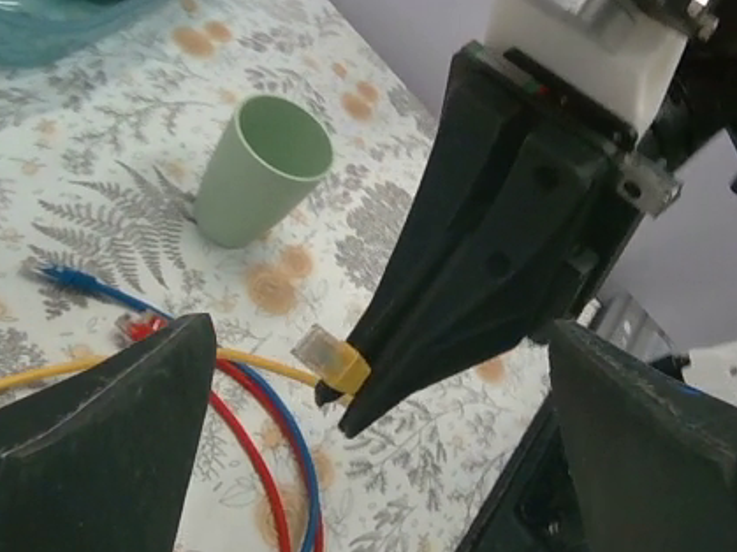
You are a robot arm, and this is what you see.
**Towing the green cup and the plug away from the lens together, is the plug the trailing one?
1: no
2: yes**
2: yes

**Suppose you skip the green cup except when it is nearer the camera than the plug. Do you skip the green cup?
1: no
2: yes**
2: yes

**Which of the green cup or the plug would throw a shadow covering more area if both stood equally far from a single light?
1: the plug
2: the green cup**
2: the green cup

